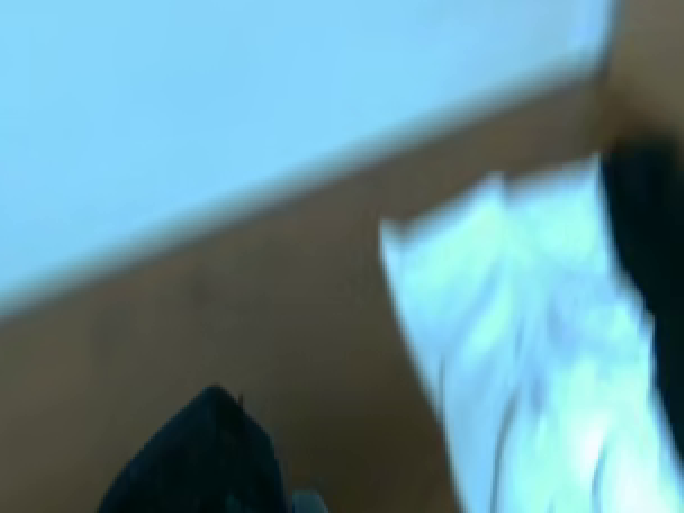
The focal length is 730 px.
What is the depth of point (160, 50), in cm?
54.0
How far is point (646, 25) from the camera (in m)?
0.628
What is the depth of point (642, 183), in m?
0.565
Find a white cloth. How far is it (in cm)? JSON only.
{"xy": [516, 298], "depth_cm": 53.5}
